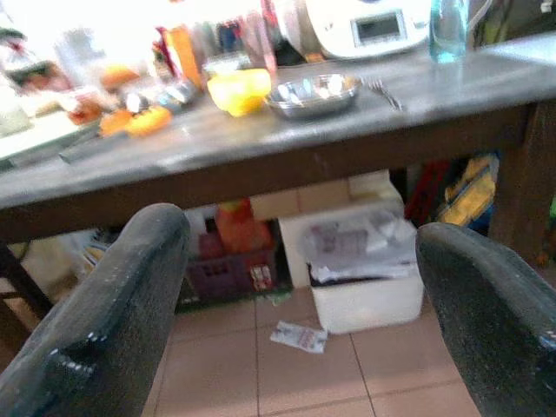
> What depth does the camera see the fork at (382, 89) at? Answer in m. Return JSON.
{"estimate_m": 0.572}
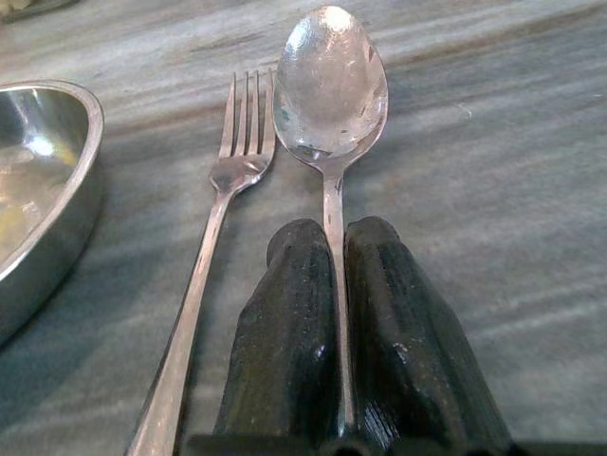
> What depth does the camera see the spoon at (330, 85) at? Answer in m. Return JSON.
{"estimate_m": 0.130}
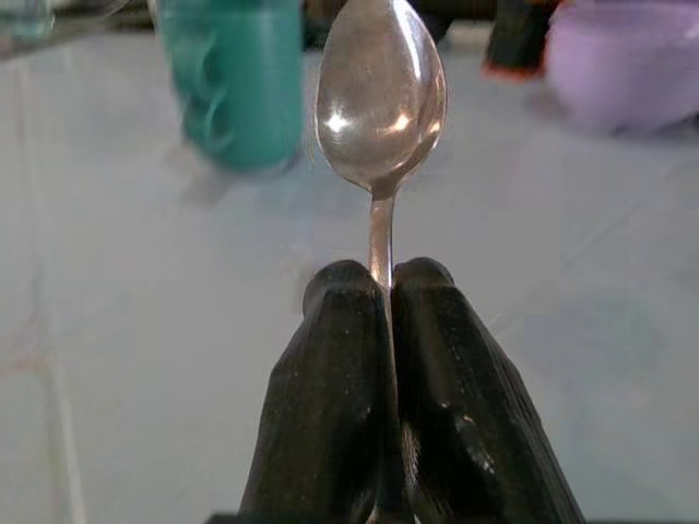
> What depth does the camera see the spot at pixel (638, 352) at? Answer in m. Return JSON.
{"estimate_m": 0.165}
